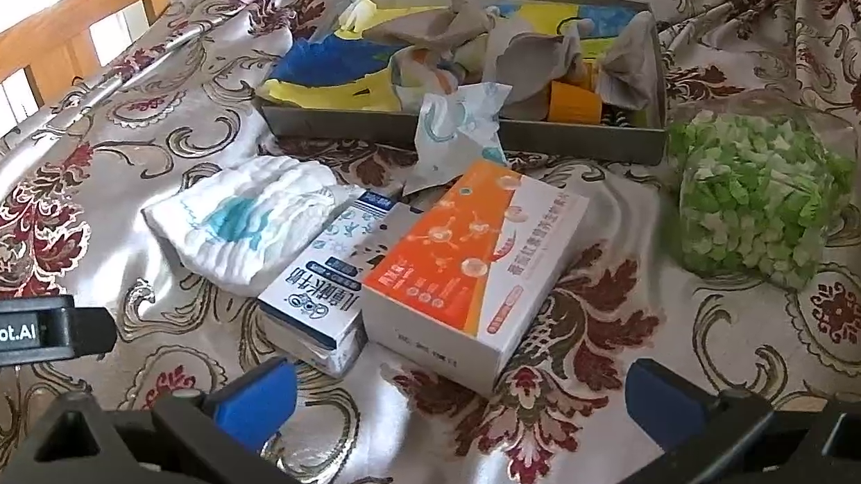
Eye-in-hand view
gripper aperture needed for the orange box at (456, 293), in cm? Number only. 7.8
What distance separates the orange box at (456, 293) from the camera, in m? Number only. 0.241
